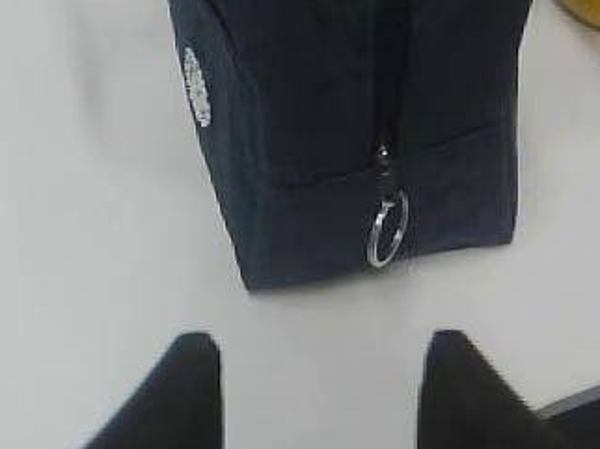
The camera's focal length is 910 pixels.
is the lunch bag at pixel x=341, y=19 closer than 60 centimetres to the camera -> yes
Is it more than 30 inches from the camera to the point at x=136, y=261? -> no
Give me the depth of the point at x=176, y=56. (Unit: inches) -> approx. 17 inches
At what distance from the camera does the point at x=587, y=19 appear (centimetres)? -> approx. 42 centimetres
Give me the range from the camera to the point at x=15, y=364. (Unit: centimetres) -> approx. 35 centimetres
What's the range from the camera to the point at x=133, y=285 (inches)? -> approx. 14 inches
